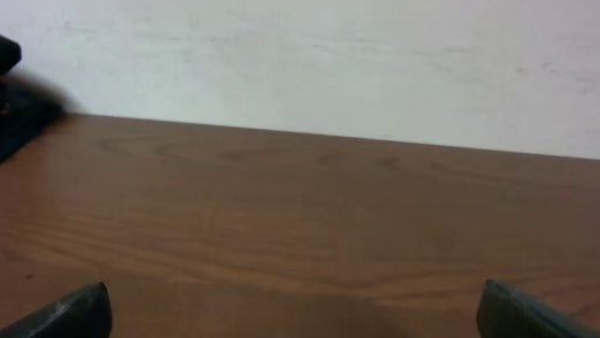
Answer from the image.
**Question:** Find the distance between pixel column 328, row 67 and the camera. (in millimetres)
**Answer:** Pixel column 328, row 67 is at a depth of 558mm.

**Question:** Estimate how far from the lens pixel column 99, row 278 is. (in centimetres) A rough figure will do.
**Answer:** The camera sees pixel column 99, row 278 at a depth of 32cm.

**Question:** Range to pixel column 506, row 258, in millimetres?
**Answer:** Relative to the camera, pixel column 506, row 258 sits at a depth of 379mm.

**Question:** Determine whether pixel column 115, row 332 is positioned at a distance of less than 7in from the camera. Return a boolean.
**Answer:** False

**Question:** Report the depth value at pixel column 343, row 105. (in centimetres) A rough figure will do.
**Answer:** Measured from the camera, pixel column 343, row 105 is 59cm away.

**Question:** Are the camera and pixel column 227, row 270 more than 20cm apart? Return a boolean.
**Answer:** True

